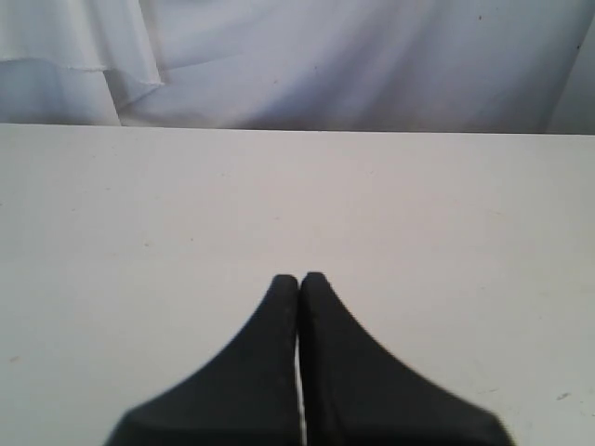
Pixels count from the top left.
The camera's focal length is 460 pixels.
How much further from the camera does the surface at column 216, row 78 appear to be than the surface at column 588, row 209? A rough figure will do.
Around 31 cm deeper.
i need the depth for the surface at column 371, row 19
A rough figure will do.
I'd estimate 77 cm.
The surface at column 78, row 137: how much farther than the surface at column 118, row 179? A rough figure will do.
Looks like 11 cm.
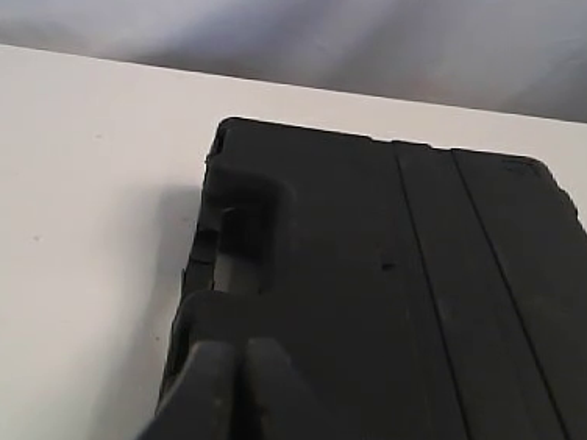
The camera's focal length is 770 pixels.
i need the depth for the surface at column 222, row 432
A rough figure will do.
I'd estimate 9 cm.
The surface at column 445, row 237: how much farther than the surface at column 252, row 406? A rough figure will do.
Looks like 29 cm.
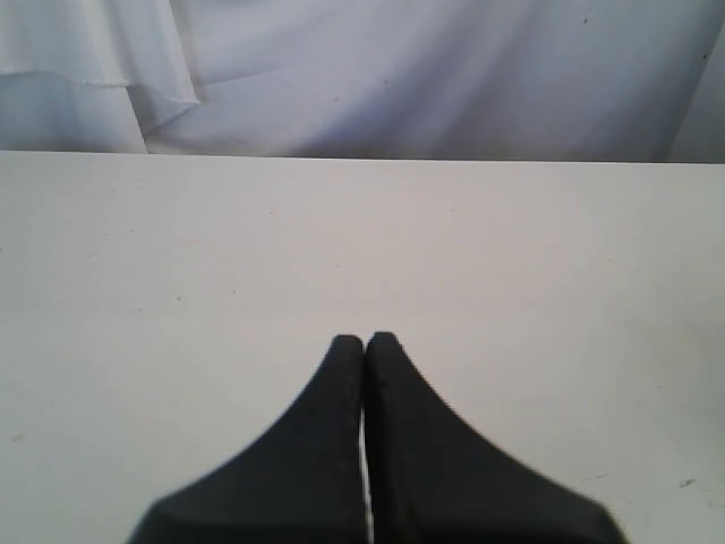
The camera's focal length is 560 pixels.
i need the depth for the surface at column 561, row 377
A rough figure will do.
I'd estimate 38 cm.
The surface at column 606, row 24: how much farther than the surface at column 469, row 499? A rough figure will do.
Looks like 73 cm.
